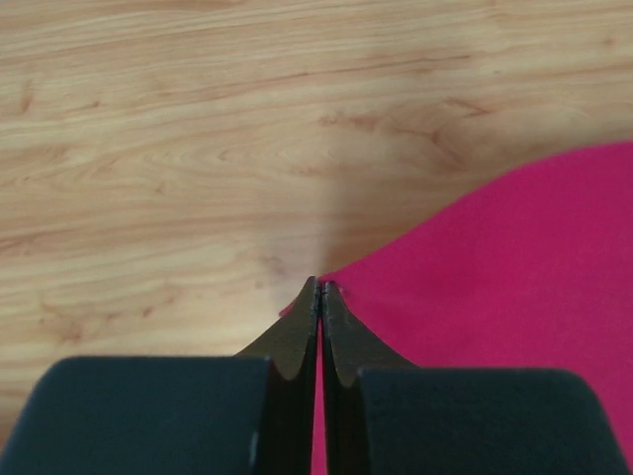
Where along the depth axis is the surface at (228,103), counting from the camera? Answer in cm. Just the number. 30.3
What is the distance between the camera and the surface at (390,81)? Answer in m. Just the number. 0.294
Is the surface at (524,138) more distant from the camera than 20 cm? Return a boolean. True
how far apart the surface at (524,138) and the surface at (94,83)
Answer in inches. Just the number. 13.4
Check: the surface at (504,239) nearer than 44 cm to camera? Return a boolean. True
